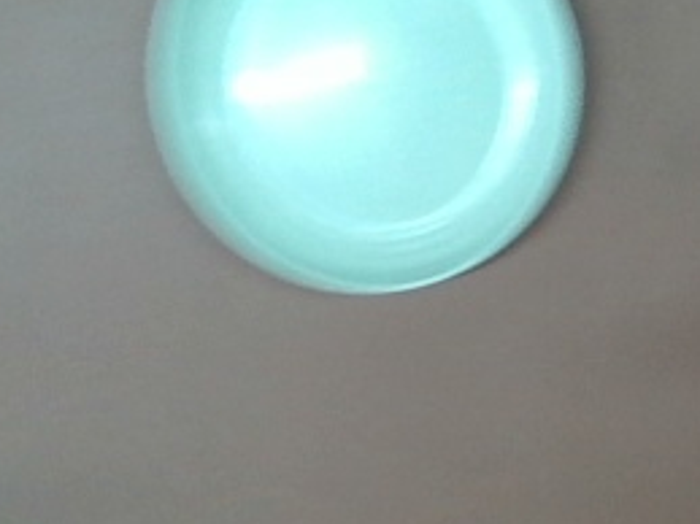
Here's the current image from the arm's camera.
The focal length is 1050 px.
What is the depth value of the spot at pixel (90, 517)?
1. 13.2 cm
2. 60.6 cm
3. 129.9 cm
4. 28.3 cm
2
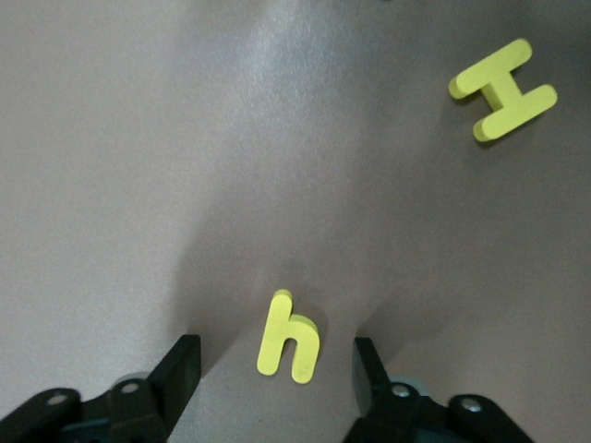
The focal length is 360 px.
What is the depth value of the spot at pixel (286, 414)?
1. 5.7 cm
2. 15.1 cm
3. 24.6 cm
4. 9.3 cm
2
